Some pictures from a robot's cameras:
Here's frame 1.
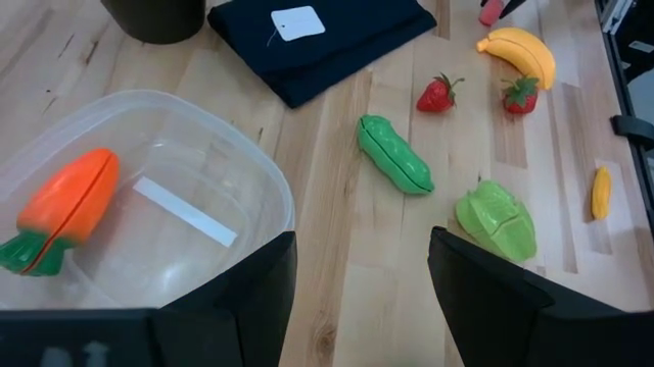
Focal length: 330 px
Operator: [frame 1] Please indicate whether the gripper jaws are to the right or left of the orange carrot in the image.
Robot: Right.
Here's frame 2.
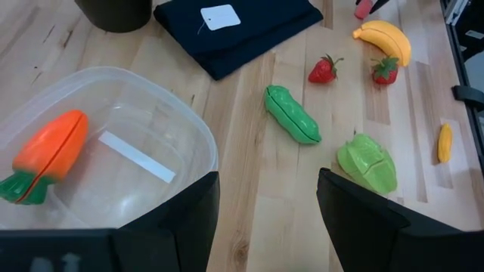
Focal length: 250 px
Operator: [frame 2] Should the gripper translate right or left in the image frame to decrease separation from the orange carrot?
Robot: Left.
